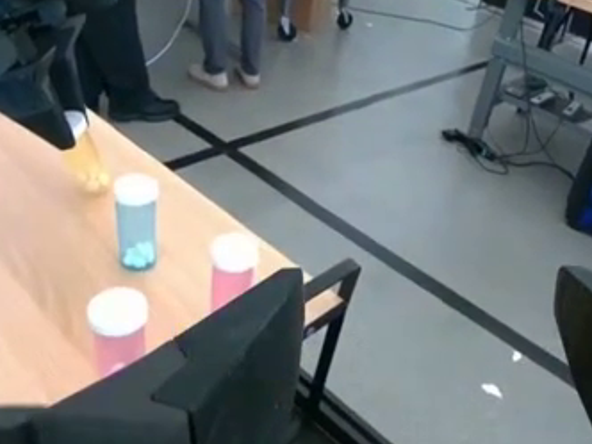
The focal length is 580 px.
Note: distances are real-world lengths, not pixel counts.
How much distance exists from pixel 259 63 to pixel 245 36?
20.4 centimetres

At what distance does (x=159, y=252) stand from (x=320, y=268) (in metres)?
1.540

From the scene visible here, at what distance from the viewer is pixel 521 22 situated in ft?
8.015

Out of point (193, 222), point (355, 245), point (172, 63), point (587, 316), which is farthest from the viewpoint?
point (172, 63)

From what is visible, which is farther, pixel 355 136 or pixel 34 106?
pixel 355 136

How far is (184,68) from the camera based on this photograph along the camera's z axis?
121.43 inches

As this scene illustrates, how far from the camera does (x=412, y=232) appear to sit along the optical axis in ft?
7.061

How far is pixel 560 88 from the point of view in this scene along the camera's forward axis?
2709 millimetres

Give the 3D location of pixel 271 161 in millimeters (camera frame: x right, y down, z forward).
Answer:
(-94, -257, 2448)

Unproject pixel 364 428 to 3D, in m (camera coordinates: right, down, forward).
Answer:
(0.056, 0.165, 0.467)

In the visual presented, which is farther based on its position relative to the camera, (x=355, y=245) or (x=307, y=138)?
(x=307, y=138)

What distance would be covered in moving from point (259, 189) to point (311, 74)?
1.222 m

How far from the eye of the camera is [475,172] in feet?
8.464

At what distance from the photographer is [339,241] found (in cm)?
206.8

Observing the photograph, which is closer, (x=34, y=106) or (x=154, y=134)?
(x=34, y=106)

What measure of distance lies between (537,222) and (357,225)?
2.581 feet

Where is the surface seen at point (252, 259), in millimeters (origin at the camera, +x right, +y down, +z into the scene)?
(-24, 21, 336)

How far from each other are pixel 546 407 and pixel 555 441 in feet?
0.338

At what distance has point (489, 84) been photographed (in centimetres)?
264.0

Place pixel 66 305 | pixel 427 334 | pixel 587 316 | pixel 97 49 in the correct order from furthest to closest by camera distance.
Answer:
1. pixel 97 49
2. pixel 427 334
3. pixel 66 305
4. pixel 587 316

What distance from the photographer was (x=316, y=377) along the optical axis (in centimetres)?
47.3

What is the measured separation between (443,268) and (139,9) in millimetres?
2669

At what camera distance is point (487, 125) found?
2883 mm
